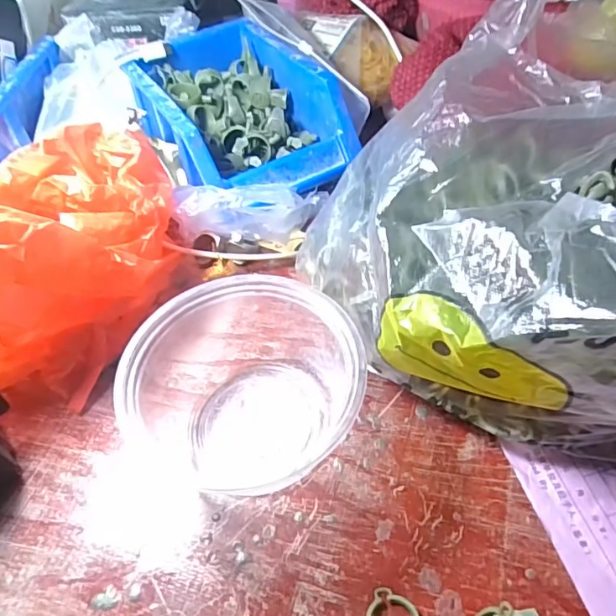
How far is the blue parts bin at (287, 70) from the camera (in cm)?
40.8
